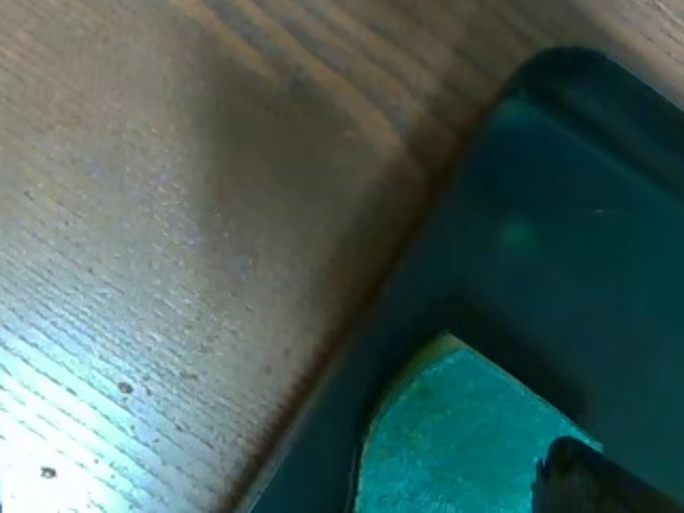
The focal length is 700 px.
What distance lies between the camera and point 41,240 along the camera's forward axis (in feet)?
0.750

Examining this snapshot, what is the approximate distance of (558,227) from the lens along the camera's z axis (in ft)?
0.873

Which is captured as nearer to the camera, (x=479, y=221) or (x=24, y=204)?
(x=24, y=204)

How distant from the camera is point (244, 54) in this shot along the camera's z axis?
24.2 cm

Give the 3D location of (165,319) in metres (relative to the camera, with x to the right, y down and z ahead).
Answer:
(-0.062, 0.022, 0.238)

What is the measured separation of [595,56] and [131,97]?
0.164m

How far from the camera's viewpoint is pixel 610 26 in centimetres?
27.2

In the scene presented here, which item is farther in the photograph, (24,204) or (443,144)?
(443,144)

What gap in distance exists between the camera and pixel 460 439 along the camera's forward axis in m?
0.231

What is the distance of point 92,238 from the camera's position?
232 millimetres

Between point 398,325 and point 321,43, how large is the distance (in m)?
0.105

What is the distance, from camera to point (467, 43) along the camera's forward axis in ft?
0.852

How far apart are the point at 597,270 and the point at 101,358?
7.22 inches

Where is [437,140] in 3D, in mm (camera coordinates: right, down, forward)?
(34, -43, 258)

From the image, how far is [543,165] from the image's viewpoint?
264mm

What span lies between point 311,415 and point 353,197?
0.079m

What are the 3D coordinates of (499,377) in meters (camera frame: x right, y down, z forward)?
(0.050, 0.039, 0.232)

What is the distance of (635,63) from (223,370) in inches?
7.63

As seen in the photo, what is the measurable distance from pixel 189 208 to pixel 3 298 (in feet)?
0.231

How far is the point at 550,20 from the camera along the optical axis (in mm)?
267
